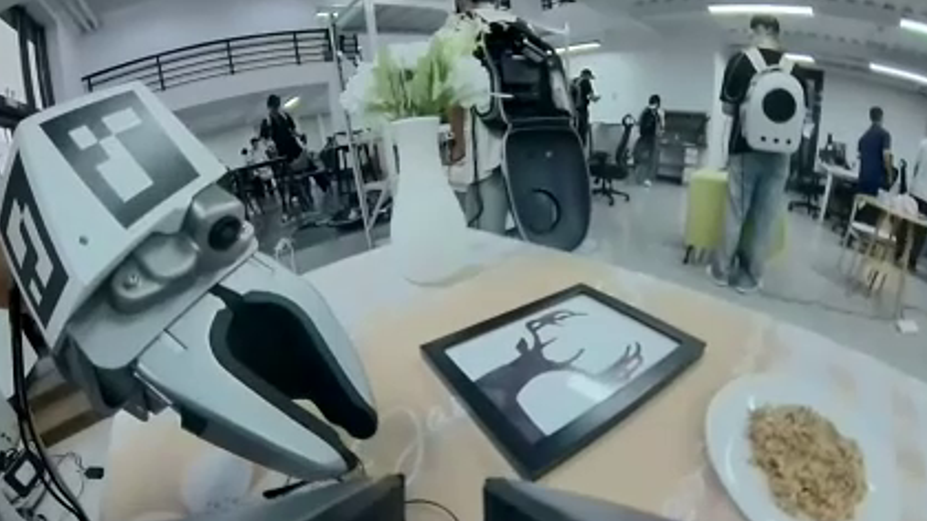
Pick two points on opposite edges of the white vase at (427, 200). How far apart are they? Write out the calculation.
Actual size ≈ 7.8 cm
Opposite edges: (393, 201), (454, 200)
Size in pixels = √((454 − 393)² + (201 − 200)²) = 61 px
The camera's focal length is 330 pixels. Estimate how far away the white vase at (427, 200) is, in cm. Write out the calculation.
Distance from the camera = focal length × actual size / size in pixels = 330 × 7.8 / 61 = 42.2 cm
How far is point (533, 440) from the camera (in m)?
0.194
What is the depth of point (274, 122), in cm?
331.1
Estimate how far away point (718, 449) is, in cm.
16.6
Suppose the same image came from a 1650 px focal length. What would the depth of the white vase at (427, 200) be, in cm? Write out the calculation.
Distance from the camera = focal length × actual size / size in pixels = 1650 × 7.8 / 61 = 211.0 cm
